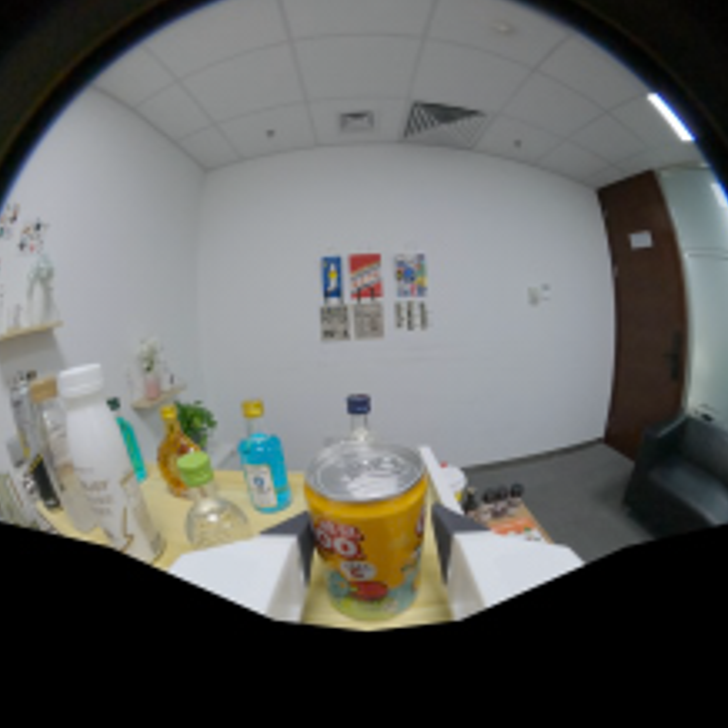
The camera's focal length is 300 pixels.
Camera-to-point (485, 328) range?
1.93 m

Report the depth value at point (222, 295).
1.84 m

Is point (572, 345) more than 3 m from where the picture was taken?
no

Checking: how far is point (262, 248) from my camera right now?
1.81 m

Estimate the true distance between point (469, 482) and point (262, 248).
2.26 m

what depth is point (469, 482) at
1.98 m

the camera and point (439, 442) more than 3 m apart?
no

